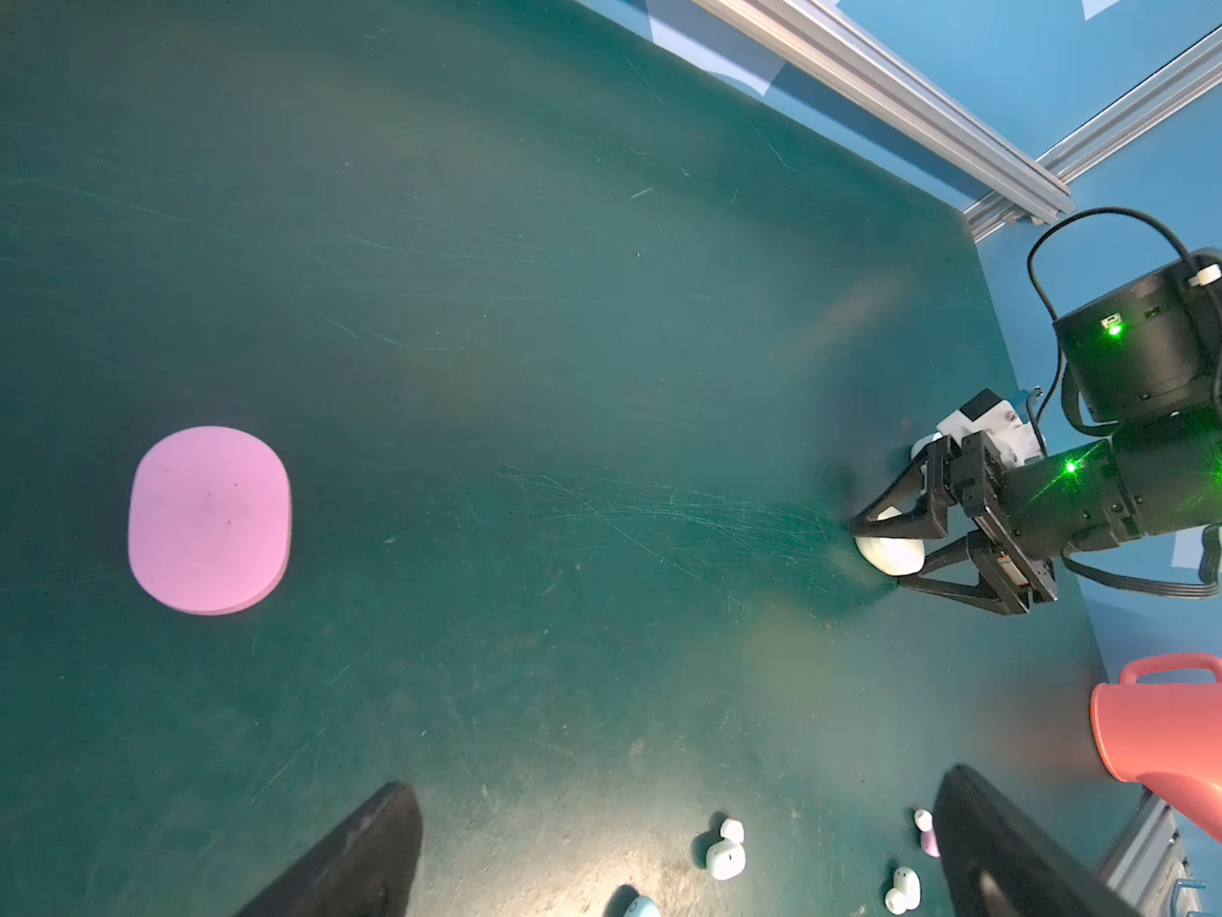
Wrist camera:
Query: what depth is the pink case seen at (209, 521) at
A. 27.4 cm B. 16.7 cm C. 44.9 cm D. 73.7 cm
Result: B. 16.7 cm
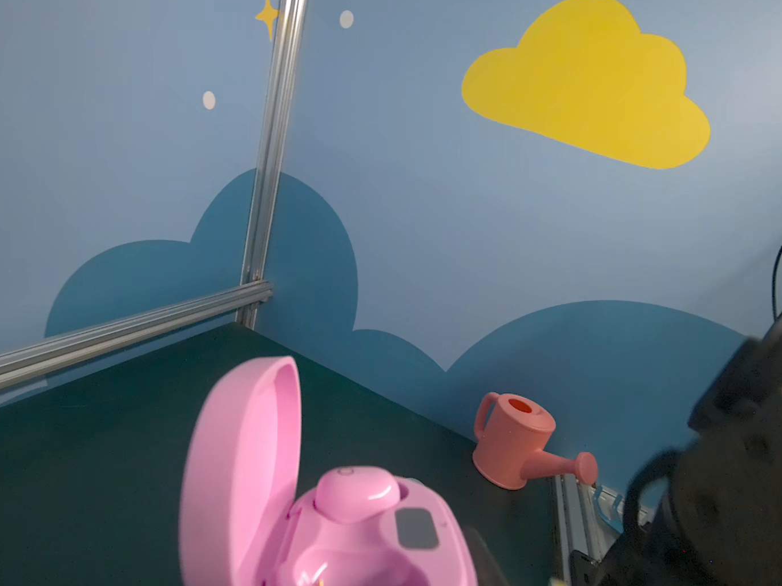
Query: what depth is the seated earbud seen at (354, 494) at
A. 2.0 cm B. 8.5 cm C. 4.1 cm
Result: B. 8.5 cm
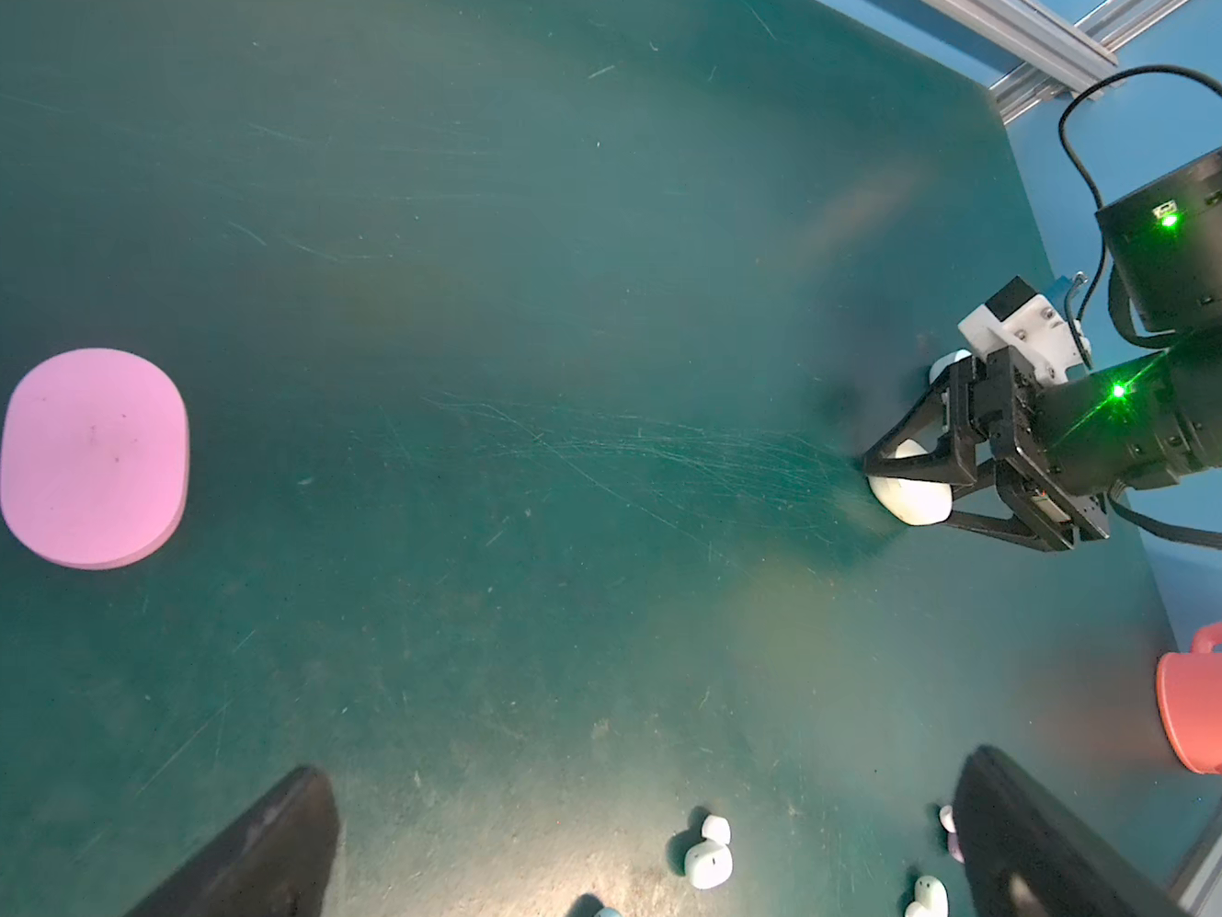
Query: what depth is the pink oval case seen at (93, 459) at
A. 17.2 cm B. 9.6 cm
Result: A. 17.2 cm
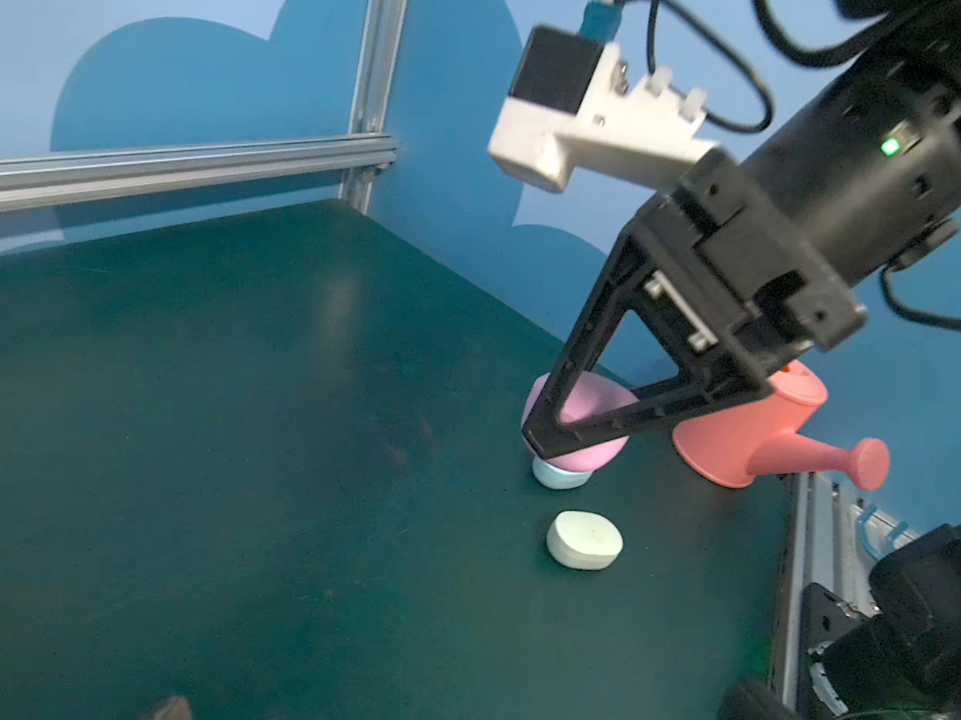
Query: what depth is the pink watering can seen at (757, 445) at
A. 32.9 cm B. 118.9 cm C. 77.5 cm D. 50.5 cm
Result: D. 50.5 cm
